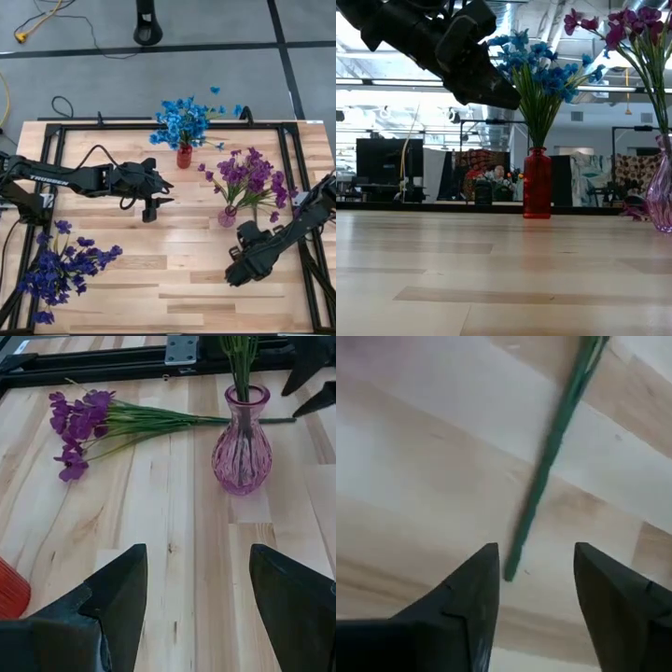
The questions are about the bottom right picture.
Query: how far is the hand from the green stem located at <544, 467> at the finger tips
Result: The distance from the fingertips to the green stem located at <544, 467> is 5.6 cm.
